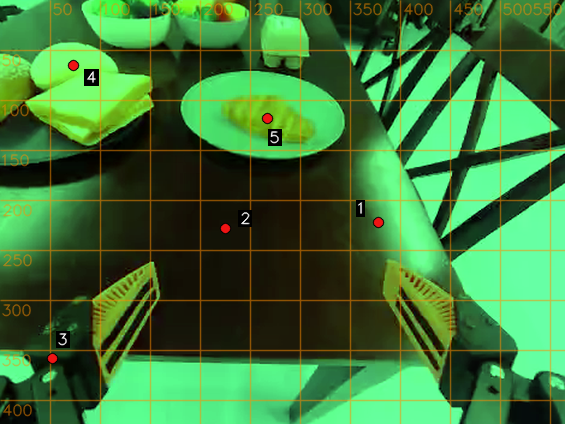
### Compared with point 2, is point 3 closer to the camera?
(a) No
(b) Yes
(b) Yes

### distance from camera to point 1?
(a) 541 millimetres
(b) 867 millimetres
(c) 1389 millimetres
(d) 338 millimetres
(d) 338 millimetres

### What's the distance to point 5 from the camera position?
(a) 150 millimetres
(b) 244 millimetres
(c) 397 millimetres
(c) 397 millimetres

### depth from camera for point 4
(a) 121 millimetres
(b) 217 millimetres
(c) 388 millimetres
(c) 388 millimetres

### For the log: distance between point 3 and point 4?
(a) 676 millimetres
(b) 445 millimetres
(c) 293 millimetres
(b) 445 millimetres

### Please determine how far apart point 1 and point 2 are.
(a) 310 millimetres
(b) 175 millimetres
(b) 175 millimetres

